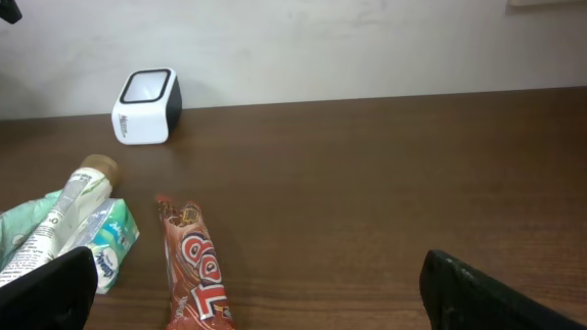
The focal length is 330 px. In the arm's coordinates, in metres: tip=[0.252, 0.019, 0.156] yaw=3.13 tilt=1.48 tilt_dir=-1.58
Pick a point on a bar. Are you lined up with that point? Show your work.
Bar: at (196, 269)
Where the gripper would land if lowered straight down: below the image
Offset right in the image ≈ -0.066 m
Offset up in the image ≈ 0.126 m
Image right, in the arm's axes = (cos(yaw), sin(yaw)) = (cos(3.13), sin(3.13)) = (-1.000, 0.012)
Image up, in the arm's axes = (-sin(yaw), cos(yaw)) = (-0.012, -1.000)
Move = offset right * image right + offset up * image up = -0.066 * (-1.000, 0.012) + 0.126 * (-0.012, -1.000) = (0.064, -0.127) m
New position = tip + move = (0.252, 0.019) + (0.064, -0.127) = (0.316, -0.108) m
Length of the move = sqrt(0.064^2 + (-0.127)^2) = 0.142 m
Lined up (within 0.02 m)? 0.142 >= 0.02, so no
